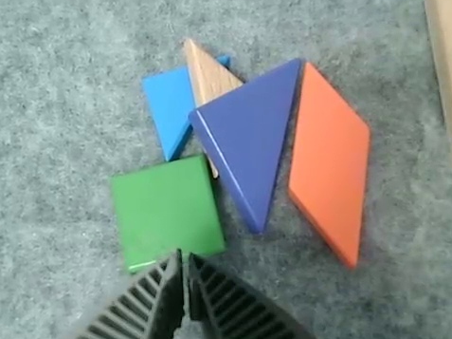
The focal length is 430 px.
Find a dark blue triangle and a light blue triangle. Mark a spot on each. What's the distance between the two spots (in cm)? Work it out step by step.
Dark blue triangle: at (239, 127), depth: about 14.3 cm
Light blue triangle: at (167, 89), depth: about 15.8 cm
Difference in the image plane: about 3.1 cm
Depth difference = 15.8 - 14.3 = 1.5 cm
Total distance = sqrt(difference in the image plane^2 + depth difference^2) = sqrt(3.1^2 + 1.5^2) = 3.4 cm
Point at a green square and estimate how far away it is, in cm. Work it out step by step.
Pixel: (165, 201)
Edge pixels: (118, 224), (214, 202)
Size in the image = sqrt((214 - 118)^2 + (224 - 202)^2) = 98 px
Actual size: about 3.3 cm
Depth = focal length * actual size / size in the image = 430 * 3.3 / 98 = 14.5 cm
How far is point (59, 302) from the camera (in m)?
0.15
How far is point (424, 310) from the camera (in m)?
0.14
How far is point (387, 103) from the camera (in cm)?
15.7
